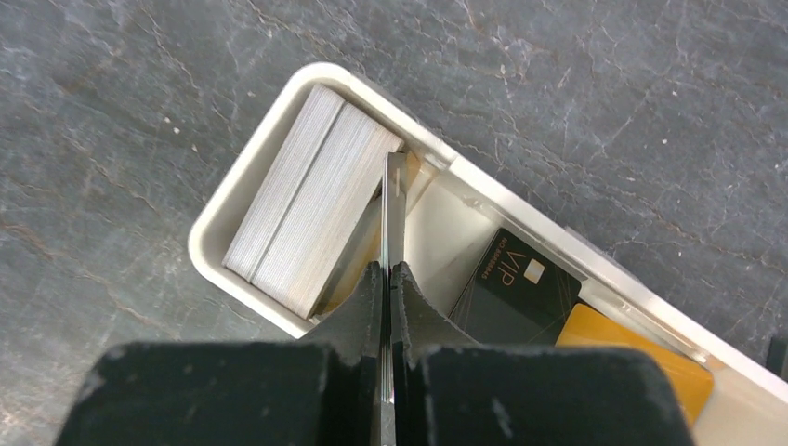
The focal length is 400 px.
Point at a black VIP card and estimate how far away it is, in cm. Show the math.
Location: (518, 297)
Endpoints: (473, 275), (562, 325)
Apparent size = √((562 − 473)² + (325 − 275)²) = 102 px
Physical size ≈ 5.3 cm
Distance = focal length × physical size ÷ apparent size = 400 × 5.3 ÷ 102 = 20.8 cm
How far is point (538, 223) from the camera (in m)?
0.149
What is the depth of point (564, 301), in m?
0.206
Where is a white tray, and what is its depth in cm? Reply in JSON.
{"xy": [754, 418], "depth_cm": 17.5}
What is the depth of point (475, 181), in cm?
14.7
